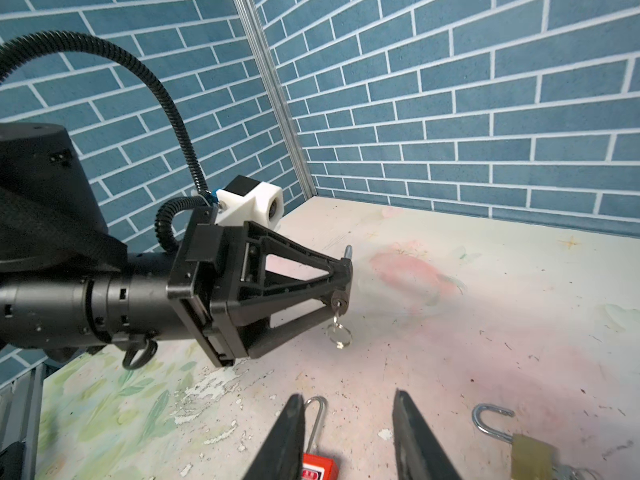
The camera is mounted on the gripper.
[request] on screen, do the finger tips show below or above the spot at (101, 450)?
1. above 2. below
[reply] 1
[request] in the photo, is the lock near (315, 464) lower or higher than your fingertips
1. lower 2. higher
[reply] 1
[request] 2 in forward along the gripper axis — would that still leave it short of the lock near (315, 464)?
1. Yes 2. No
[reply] 1
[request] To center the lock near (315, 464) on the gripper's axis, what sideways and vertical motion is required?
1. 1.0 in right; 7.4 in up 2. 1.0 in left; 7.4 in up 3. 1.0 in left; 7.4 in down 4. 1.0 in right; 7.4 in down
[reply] 3
